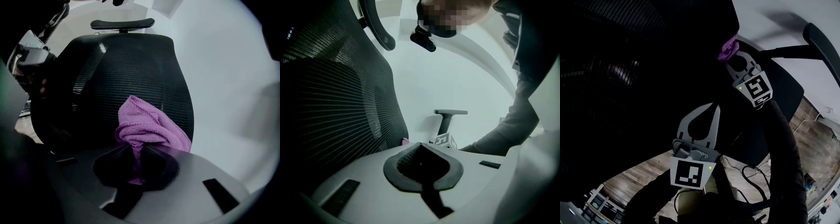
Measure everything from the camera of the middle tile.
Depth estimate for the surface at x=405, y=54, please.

Roughly 42.7 cm from the viewpoint.

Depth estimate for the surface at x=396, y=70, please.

Roughly 42.6 cm from the viewpoint.

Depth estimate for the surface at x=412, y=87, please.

Roughly 44.6 cm from the viewpoint.

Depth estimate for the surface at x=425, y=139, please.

Roughly 47.2 cm from the viewpoint.

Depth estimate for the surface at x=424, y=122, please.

Roughly 46.6 cm from the viewpoint.

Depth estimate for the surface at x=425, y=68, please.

Roughly 45.1 cm from the viewpoint.

